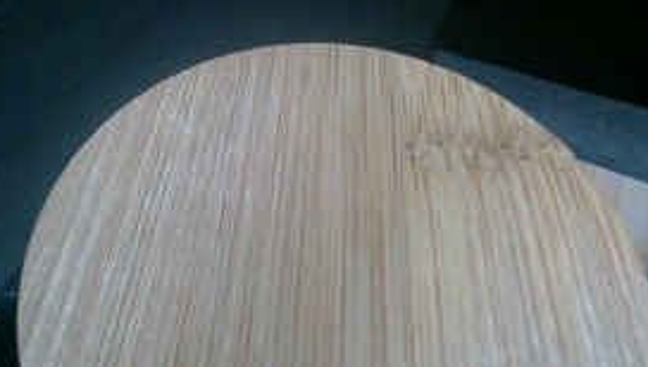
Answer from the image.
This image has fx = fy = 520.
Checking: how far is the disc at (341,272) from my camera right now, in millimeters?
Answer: approx. 69 millimeters
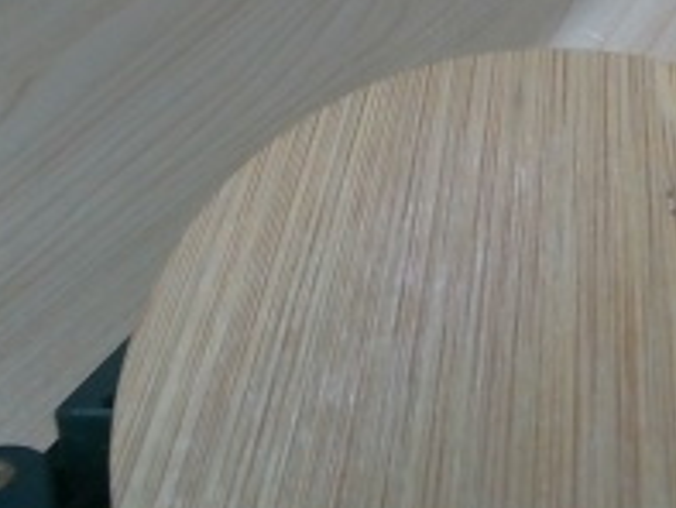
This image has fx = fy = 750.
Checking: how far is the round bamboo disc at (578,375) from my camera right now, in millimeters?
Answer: approx. 64 millimeters
